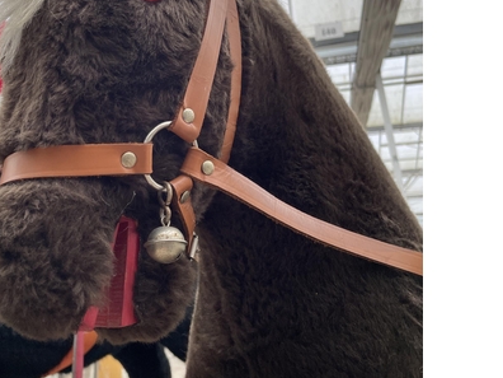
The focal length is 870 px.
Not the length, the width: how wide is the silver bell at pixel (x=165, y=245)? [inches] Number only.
1.2
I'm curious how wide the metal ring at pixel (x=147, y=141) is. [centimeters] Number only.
4.9
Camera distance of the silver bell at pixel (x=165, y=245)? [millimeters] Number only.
611
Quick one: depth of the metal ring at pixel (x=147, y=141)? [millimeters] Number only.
622
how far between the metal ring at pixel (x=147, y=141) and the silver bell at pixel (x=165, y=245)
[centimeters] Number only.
7.4
